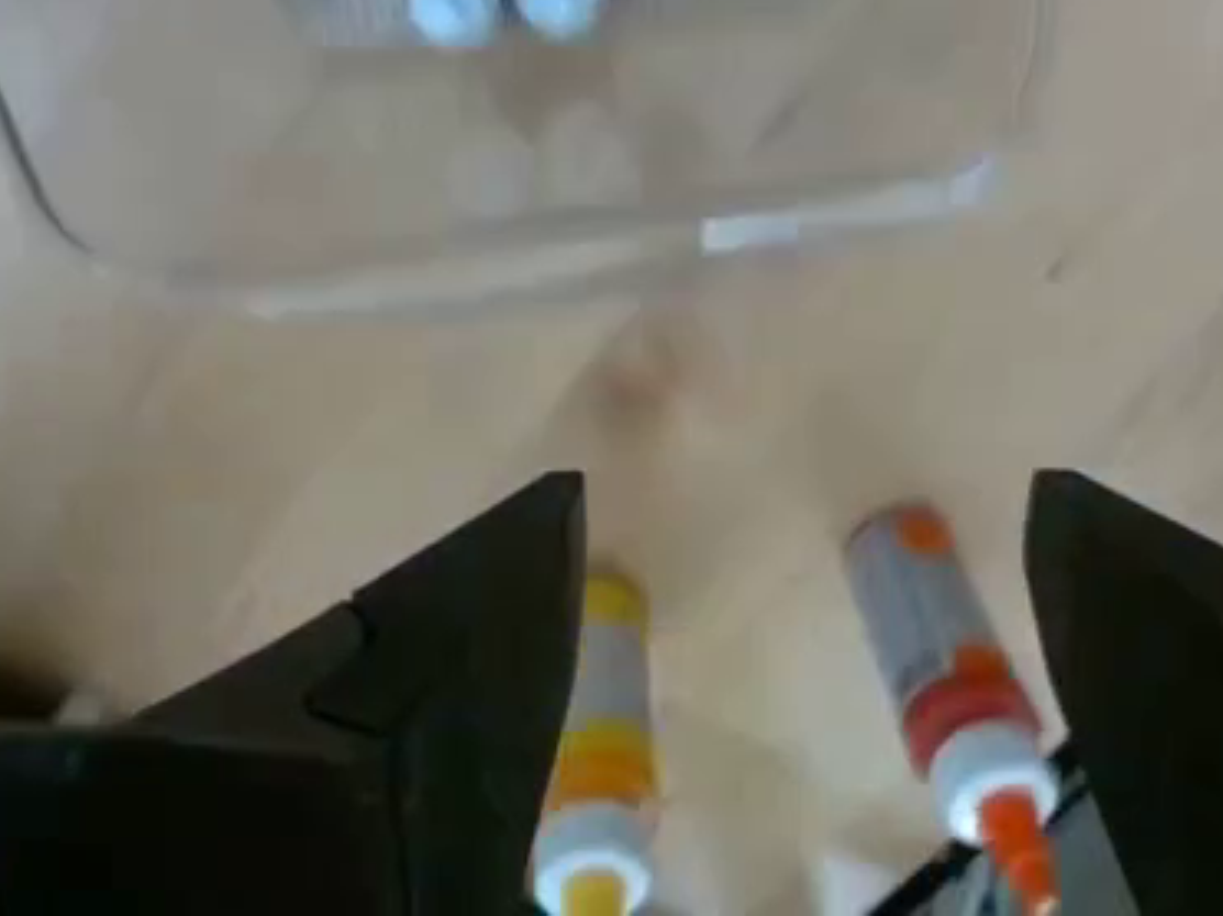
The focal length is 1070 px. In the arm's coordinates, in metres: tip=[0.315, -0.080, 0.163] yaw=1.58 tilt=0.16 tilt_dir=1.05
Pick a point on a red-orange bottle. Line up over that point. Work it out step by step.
Red-orange bottle: at (944, 696)
Going straight down, the gripper lands at: (647, 123)
Error right in the image ≈ 0.065 m
Error up in the image ≈ -0.131 m
Image right, in the arm's axes = (cos(yaw), sin(yaw)) = (cos(1.58), sin(1.58)) = (-0.009, 1.000)
Image up, in the arm's axes = (-sin(yaw), cos(yaw)) = (-1.000, -0.009)
Move = error right × image right + error up × image up = 0.065 × (-0.009, 1.000) + (-0.131) × (-1.000, -0.009) = (0.130, 0.066) m
New position = tip + move = (0.315, -0.080) + (0.130, 0.066) = (0.445, -0.014) m
Length of the move = √(0.130² + 0.066²) = 0.146 m
Lined up already (within 0.02 m)? 0.146 ≥ 0.02, so no
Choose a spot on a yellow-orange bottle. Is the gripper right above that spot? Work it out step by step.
Yellow-orange bottle: at (598, 759)
Going straight down, the gripper lands at: (647, 123)
Error right in the image ≈ -0.021 m
Error up in the image ≈ -0.141 m
Image right, in the arm's axes = (cos(yaw), sin(yaw)) = (cos(1.58), sin(1.58)) = (-0.009, 1.000)
Image up, in the arm's axes = (-sin(yaw), cos(yaw)) = (-1.000, -0.009)
Move = error right × image right + error up × image up = -0.021 × (-0.009, 1.000) + (-0.141) × (-1.000, -0.009) = (0.141, -0.020) m
New position = tip + move = (0.315, -0.080) + (0.141, -0.020) = (0.456, -0.100) m
Length of the move = √(0.141² + (-0.020)²) = 0.142 m
Lined up (within 0.02 m)? 0.142 ≥ 0.02, so no
